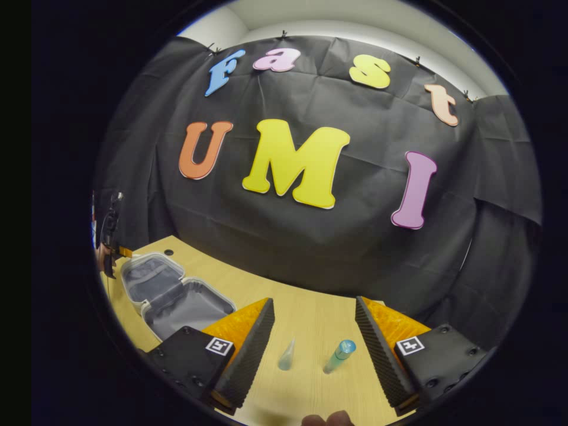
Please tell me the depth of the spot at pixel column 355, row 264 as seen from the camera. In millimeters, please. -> 657 mm
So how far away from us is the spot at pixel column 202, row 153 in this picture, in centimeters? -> 79 cm
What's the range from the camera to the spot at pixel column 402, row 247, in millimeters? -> 614 mm
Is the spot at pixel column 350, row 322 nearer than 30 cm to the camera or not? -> nope
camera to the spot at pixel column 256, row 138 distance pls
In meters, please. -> 0.70 m
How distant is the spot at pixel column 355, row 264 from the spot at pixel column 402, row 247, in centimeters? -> 21 cm
